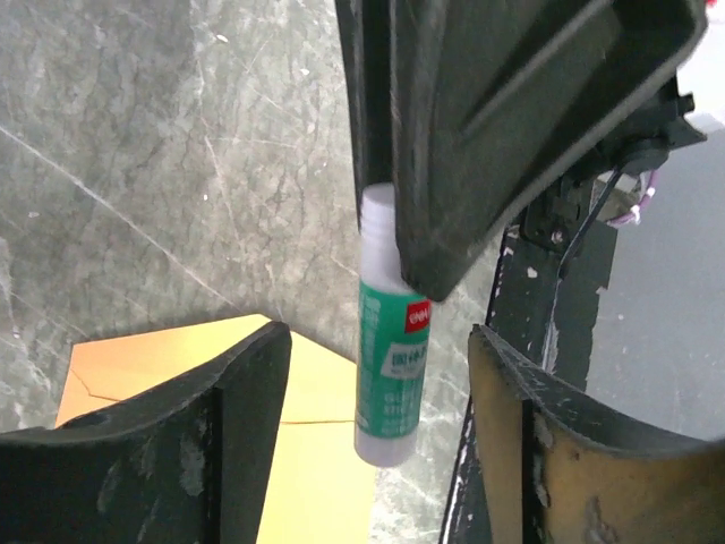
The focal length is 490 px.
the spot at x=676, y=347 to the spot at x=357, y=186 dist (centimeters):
51
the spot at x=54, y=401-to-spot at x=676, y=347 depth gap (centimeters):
16
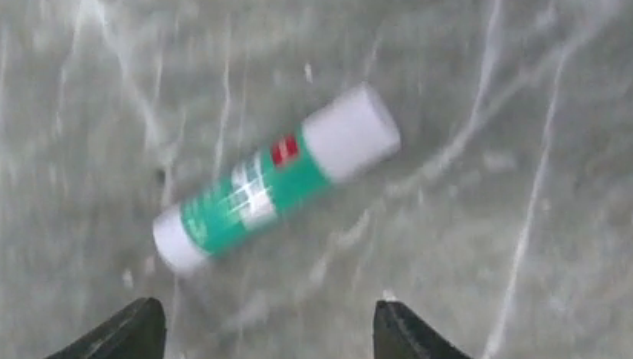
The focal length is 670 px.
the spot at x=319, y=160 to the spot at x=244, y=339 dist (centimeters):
7
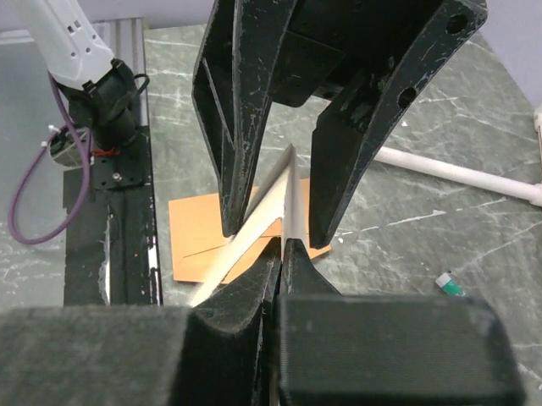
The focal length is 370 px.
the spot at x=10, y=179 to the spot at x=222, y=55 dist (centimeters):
55
